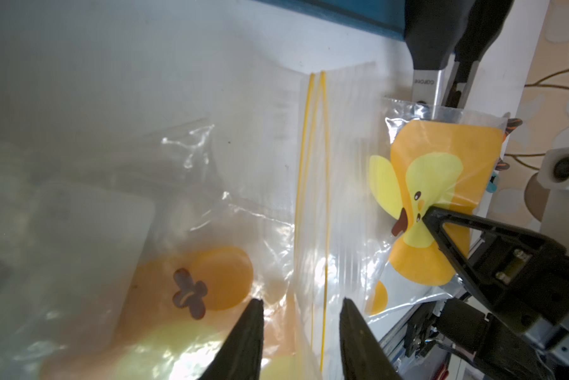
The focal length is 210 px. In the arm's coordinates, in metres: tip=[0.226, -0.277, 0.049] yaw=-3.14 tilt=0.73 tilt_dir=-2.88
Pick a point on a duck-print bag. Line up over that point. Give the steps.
Duck-print bag: at (427, 157)
Where the gripper would land: (265, 272)
Error right in the picture ≈ 0.128 m
Error up in the picture ≈ 0.050 m
Picture right, in the arm's axes = (cos(yaw), sin(yaw)) = (cos(-3.14), sin(-3.14)) = (-1.000, -0.002)
Picture up, in the arm's axes = (-sin(yaw), cos(yaw)) = (0.002, -1.000)
Move = error right × picture right + error up × picture up = 0.128 × (-1.000, -0.002) + 0.050 × (0.002, -1.000) = (-0.128, -0.050) m
New position = tip + move = (0.226, -0.277) + (-0.128, -0.050) = (0.098, -0.327) m
Length of the move = √((-0.128)² + (-0.050)²) = 0.137 m
Already lined up (within 0.02 m)? 0.137 ≥ 0.02, so no
